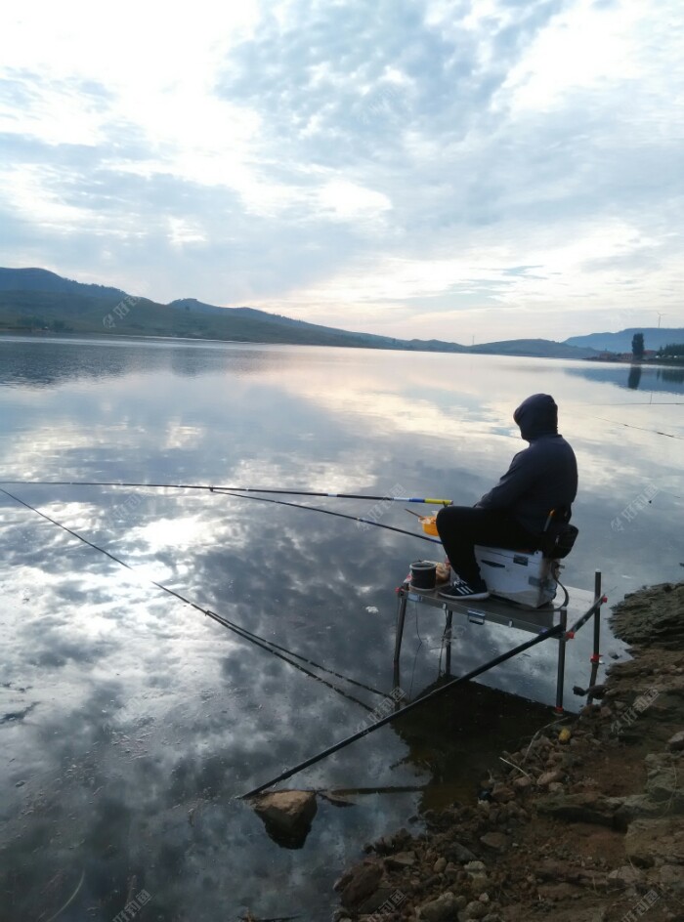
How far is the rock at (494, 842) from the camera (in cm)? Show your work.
Opposite edges: (479, 841), (509, 841)
Real size ≈ 19.2 cm
Size in the image = 509 - 479 = 30 px
Focal length ≈ 630 px
Depth = focal length × real size / size in the image = 630 × 19.2 / 30 = 403.2 cm
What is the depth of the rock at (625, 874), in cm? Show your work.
Opposite edges: (607, 879), (642, 873)
Real size ≈ 18.5 cm
Size in the image = √((642 - 607)² + (879 - 873)²) = 36 px
Depth = focal length × real size / size in the image = 630 × 18.5 / 36 = 323.8 cm
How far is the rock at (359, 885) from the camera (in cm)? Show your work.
Opposite edges: (340, 905), (381, 865)
Real size ≈ 35.2 cm
Size in the image = √((381 - 340)² + (905 - 865)²) = 57 px
Depth = focal length × real size / size in the image = 630 × 35.2 / 57 = 389.1 cm
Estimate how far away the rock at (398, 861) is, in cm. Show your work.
Opposite edges: (385, 864), (415, 856)
Real size ≈ 20.0 cm
Size in the image = √((415 - 385)² + (864 - 856)²) = 31 px
Depth = focal length × real size / size in the image = 630 × 20.0 / 31 = 406.5 cm
